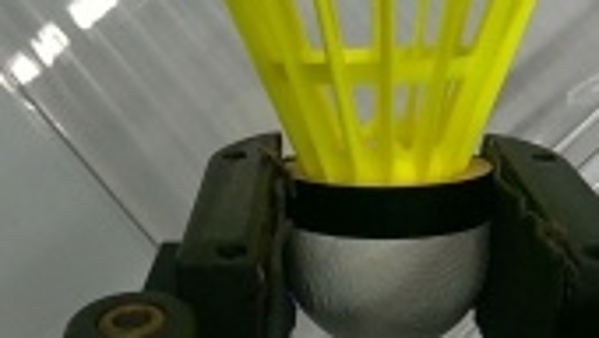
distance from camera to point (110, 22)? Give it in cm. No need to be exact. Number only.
23
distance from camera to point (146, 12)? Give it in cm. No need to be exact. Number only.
23
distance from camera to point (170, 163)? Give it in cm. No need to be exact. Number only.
23
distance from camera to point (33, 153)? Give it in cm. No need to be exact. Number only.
23
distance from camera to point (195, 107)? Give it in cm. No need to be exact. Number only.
23
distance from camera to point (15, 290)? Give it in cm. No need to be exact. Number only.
22
